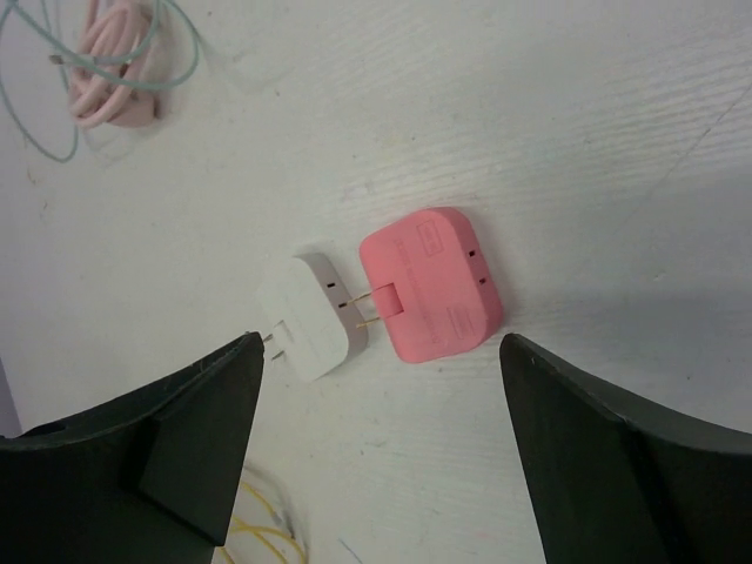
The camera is 19 centimetres above the table.
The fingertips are 8 centimetres off the table.
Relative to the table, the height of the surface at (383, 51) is 0 centimetres.
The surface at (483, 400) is 0 centimetres above the table.
